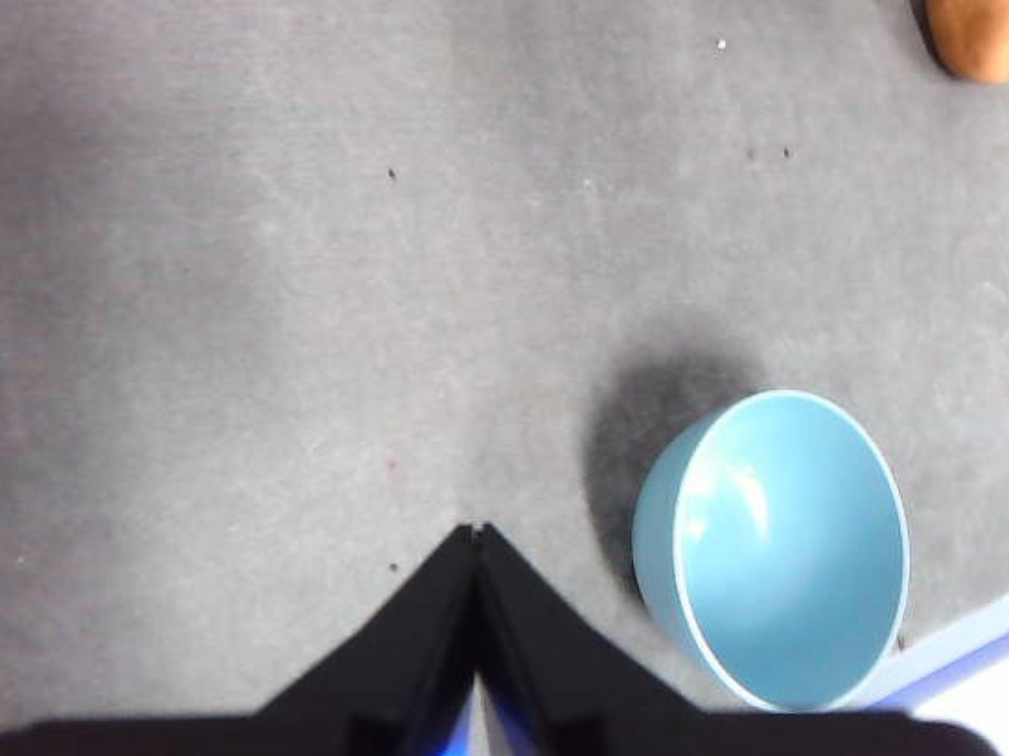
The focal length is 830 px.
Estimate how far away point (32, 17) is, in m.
0.270
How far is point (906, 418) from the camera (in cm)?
43.4
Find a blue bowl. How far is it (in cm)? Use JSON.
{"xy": [768, 525], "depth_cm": 37.6}
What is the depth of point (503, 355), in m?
0.332
